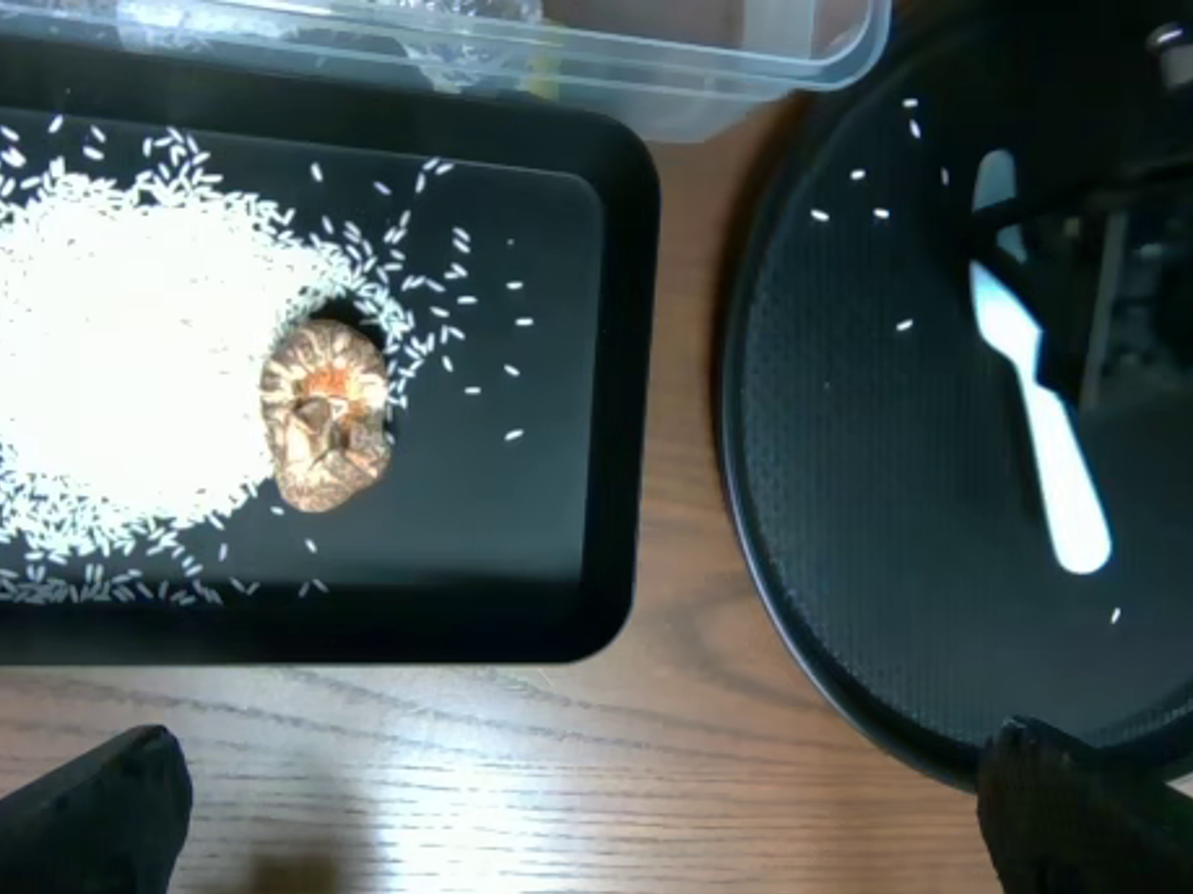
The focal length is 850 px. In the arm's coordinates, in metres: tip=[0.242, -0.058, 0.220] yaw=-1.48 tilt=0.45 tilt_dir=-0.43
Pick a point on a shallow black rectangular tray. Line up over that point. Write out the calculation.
Shallow black rectangular tray: pixel (479, 554)
Going straight down, the gripper lands at: (443, 515)
Gap right in the picture ~ 0.014 m
Gap up in the picture ~ -0.015 m
Picture right, in the arm's axes = (cos(yaw), sin(yaw)) = (cos(-1.48), sin(-1.48)) = (0.091, -0.996)
Picture up, in the arm's axes = (-sin(yaw), cos(yaw)) = (0.996, 0.091)
Move = gap right * picture right + gap up * picture up = 0.014 * (0.091, -0.996) + (-0.015) * (0.996, 0.091) = (-0.014, -0.015) m
Goal = tip + move = (0.242, -0.058) + (-0.014, -0.015) = (0.228, -0.073) m
Length of the move = sqrt((-0.014)**2 + (-0.015)**2) = 0.021 m
Lined up before moving (within 0.02 m)? 0.021 >= 0.02, so no
